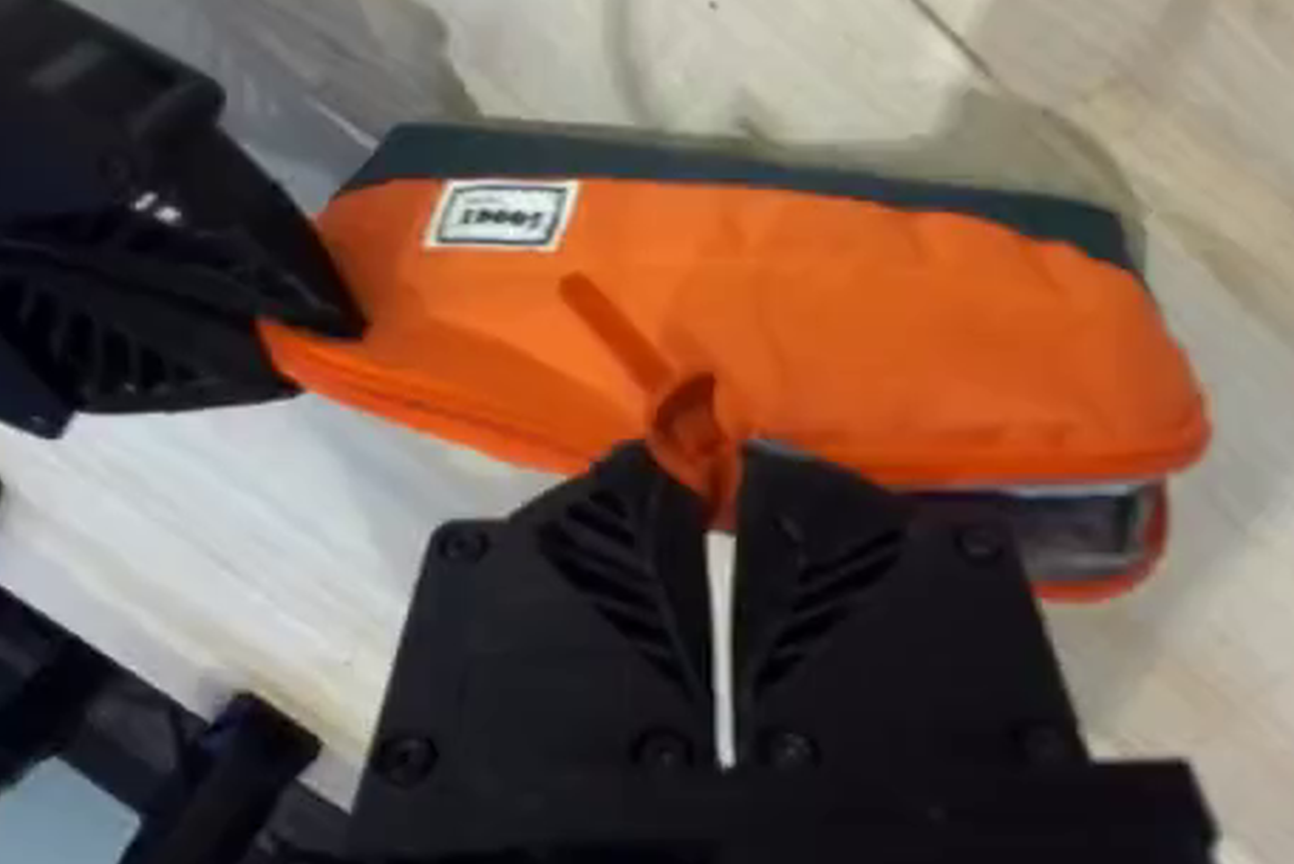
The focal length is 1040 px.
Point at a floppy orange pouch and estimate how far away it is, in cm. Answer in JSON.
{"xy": [712, 304], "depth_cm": 22.2}
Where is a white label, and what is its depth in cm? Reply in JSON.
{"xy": [496, 216], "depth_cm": 25.8}
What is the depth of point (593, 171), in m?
0.270
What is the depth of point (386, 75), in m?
0.293
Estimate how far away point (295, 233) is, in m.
0.230
